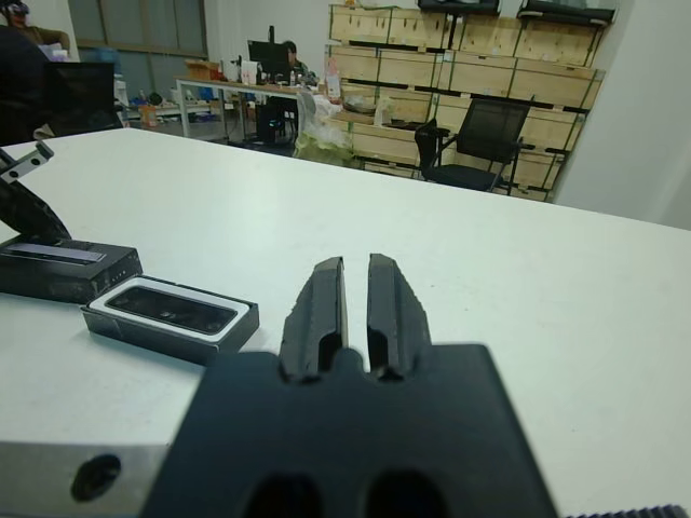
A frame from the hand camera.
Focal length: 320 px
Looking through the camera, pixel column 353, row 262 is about 34.2 centimeters away.
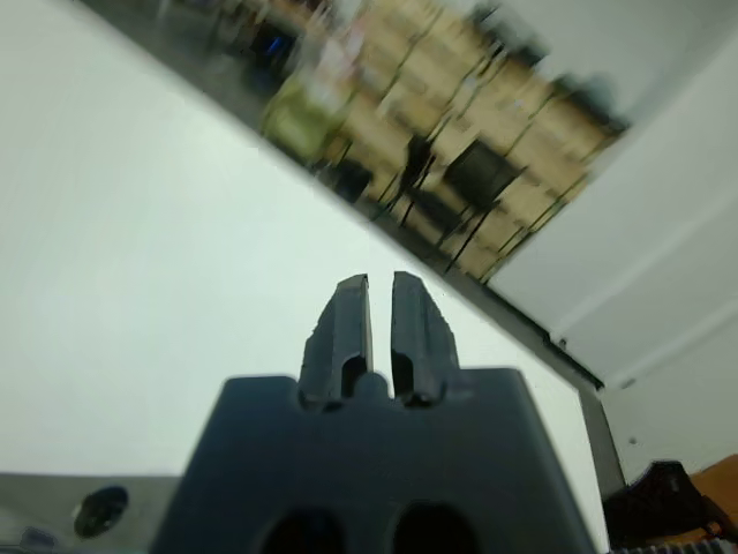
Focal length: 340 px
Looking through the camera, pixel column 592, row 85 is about 246.0 centimeters away.
